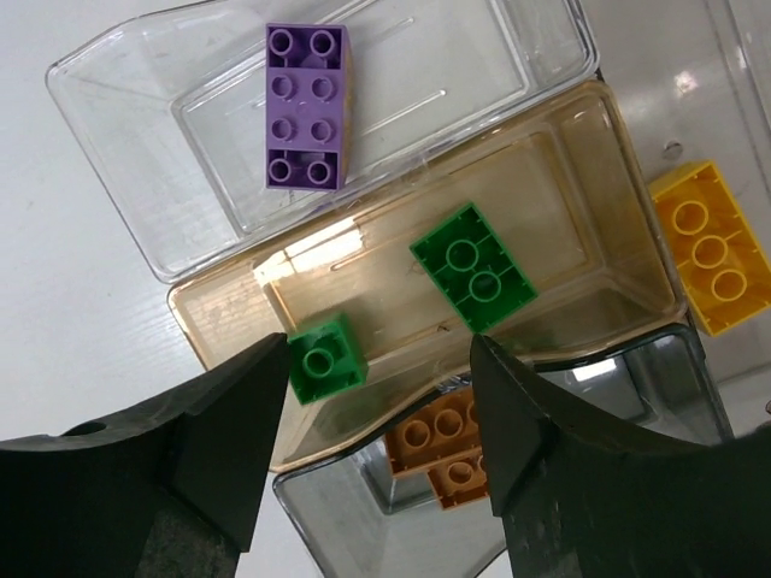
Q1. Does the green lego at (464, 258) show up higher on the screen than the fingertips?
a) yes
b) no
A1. a)

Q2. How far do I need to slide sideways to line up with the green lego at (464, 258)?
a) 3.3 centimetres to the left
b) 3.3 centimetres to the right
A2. b)

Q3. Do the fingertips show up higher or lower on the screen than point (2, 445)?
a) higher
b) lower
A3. a)

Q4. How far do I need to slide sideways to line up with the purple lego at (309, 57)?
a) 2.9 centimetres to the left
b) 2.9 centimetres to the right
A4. a)

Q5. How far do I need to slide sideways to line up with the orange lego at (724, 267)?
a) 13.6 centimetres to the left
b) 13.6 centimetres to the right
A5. b)

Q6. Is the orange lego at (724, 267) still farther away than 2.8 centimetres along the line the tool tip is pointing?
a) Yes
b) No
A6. a)

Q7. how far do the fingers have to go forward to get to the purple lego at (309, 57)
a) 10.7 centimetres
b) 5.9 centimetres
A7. a)

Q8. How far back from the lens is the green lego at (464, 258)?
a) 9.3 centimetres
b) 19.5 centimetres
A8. b)

